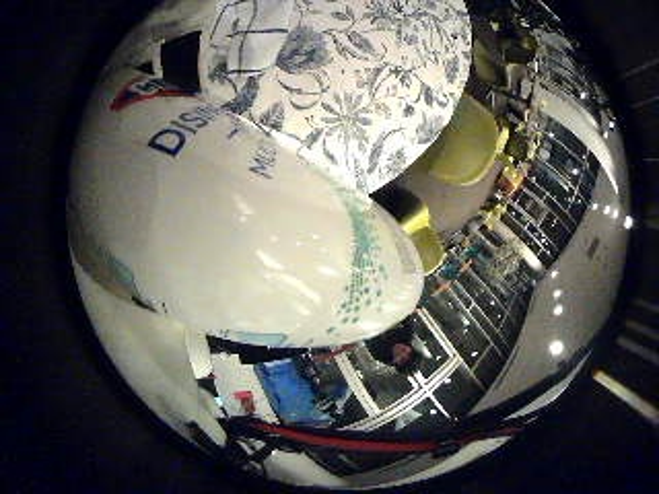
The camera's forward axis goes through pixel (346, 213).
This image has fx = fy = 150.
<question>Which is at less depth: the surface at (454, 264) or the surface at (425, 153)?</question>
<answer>the surface at (425, 153)</answer>
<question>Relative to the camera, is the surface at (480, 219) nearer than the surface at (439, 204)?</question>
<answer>no</answer>
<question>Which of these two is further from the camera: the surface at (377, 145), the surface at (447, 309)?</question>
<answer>the surface at (447, 309)</answer>
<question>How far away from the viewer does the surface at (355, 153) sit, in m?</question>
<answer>approximately 0.31 m</answer>
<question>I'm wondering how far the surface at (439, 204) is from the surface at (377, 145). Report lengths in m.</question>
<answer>approximately 2.33 m</answer>
